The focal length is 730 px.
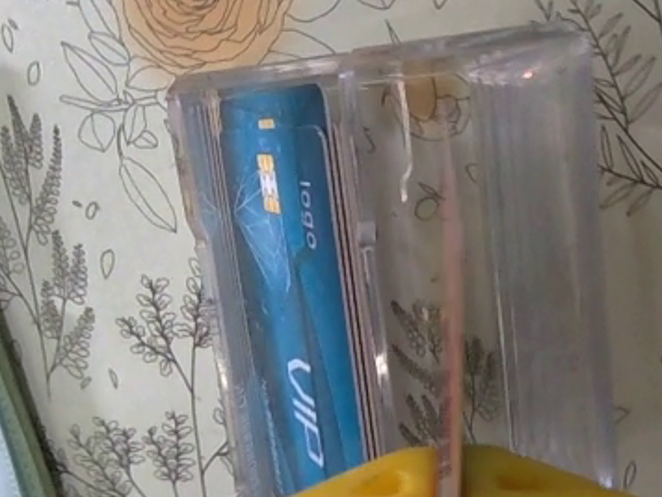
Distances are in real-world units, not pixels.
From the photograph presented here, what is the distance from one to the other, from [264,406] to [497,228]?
0.202ft

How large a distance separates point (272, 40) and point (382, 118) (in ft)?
0.105

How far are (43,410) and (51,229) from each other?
48 millimetres

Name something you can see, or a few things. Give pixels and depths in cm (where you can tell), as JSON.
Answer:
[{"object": "thin red credit card", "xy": [454, 362]}, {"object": "clear plastic box", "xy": [538, 241]}, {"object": "blue credit card", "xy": [278, 296], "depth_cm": 14.3}]

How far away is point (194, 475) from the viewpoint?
19.1 cm

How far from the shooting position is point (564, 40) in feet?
0.459

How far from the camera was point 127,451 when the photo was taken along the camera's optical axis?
0.196 m

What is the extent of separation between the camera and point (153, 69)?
0.559 feet

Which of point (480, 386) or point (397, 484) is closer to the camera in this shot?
point (397, 484)

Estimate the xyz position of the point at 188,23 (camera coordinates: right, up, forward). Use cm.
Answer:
(-3.1, 5.0, 16.5)

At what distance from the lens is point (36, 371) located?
0.653ft

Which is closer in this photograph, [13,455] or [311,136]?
[311,136]

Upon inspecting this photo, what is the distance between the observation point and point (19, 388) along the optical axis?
0.662ft

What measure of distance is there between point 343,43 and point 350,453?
84 mm

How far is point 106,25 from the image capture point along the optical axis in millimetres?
171

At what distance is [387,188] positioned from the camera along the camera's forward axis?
15.5cm

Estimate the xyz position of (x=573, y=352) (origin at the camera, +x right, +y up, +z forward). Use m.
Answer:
(0.052, -0.023, 0.153)

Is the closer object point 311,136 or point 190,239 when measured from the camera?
point 311,136
